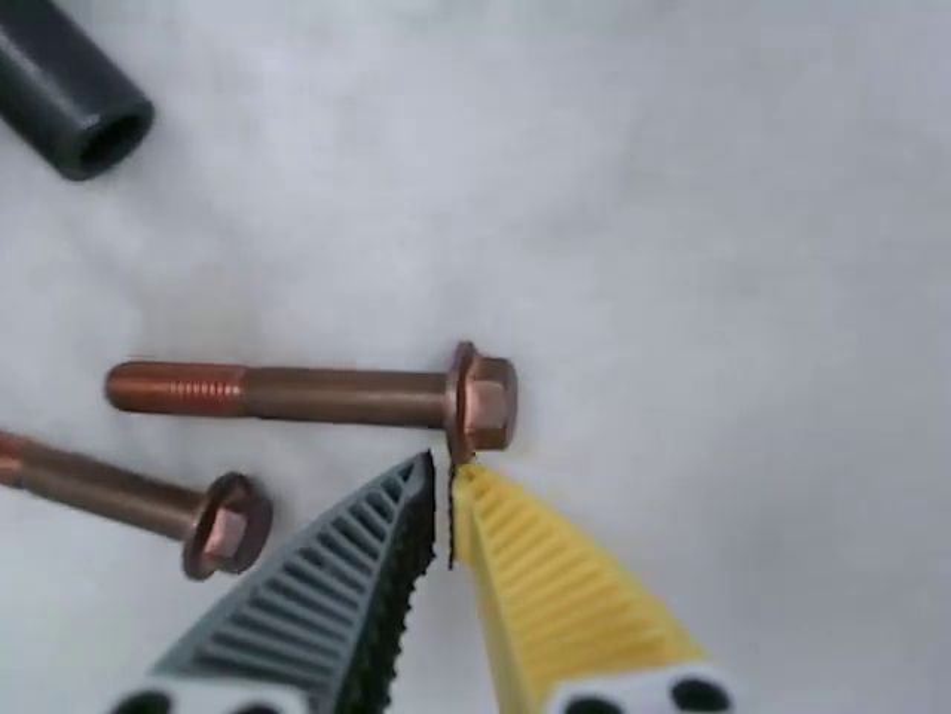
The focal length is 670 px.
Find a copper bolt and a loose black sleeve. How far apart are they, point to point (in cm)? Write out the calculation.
Copper bolt: pixel (305, 393), depth ≈ 14.1 cm
Loose black sleeve: pixel (73, 104), depth ≈ 11.8 cm
Difference across the image ≈ 6.2 cm
Depth difference = 14.1 − 11.8 = 2.3 cm
Straight-line distance = √(difference across the image² + depth difference²) = √(6.2² + 2.3²) = 6.6 cm
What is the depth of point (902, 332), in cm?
13.1
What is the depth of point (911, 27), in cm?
11.2
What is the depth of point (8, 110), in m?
0.120
